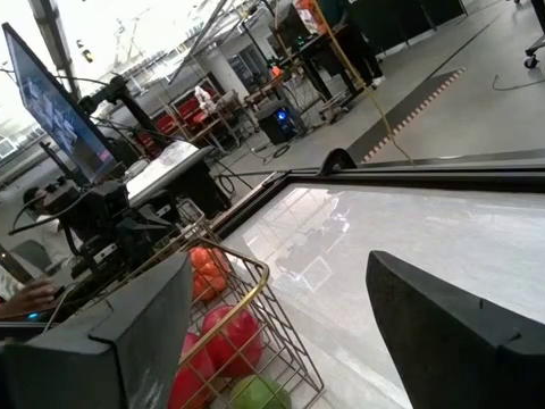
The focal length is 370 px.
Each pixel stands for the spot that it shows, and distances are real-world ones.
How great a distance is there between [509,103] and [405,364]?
9.345ft

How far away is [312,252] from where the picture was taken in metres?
0.505

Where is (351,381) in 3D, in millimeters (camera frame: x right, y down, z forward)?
(62, 139, 295)

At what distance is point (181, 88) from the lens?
4.521 meters

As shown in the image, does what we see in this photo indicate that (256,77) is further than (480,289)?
Yes

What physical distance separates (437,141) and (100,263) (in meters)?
2.501

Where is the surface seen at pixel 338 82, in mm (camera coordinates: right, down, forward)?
(775, -1438, 4454)

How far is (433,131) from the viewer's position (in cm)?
272.6

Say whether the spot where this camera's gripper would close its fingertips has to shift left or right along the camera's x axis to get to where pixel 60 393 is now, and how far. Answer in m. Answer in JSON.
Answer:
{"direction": "left", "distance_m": 0.029}

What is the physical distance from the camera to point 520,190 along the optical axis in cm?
37.8

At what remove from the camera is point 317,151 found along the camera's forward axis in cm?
357.3

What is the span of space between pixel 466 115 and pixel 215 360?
9.228 feet

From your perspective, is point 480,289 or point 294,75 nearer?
point 480,289

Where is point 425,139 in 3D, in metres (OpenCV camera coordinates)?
(1.067, -0.458, 2.690)

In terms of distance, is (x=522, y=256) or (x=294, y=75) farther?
(x=294, y=75)

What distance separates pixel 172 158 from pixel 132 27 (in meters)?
3.732

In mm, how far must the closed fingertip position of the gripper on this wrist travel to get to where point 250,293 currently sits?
137

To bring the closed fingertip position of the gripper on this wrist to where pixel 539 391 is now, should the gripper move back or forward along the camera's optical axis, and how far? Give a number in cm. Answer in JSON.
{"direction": "back", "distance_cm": 5.6}

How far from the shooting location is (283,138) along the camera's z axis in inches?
177.70

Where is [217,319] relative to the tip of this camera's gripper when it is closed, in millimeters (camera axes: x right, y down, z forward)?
(-55, 90, 241)

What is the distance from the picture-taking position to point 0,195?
390.7cm

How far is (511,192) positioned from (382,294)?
0.354 m

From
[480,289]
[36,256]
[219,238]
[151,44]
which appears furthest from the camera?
[151,44]

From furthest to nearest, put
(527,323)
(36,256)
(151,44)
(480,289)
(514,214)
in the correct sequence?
(151,44) → (36,256) → (514,214) → (480,289) → (527,323)

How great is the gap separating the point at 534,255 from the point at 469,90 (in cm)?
314.0

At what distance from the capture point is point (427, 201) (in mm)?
451

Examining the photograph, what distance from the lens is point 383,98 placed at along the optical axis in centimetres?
375.6
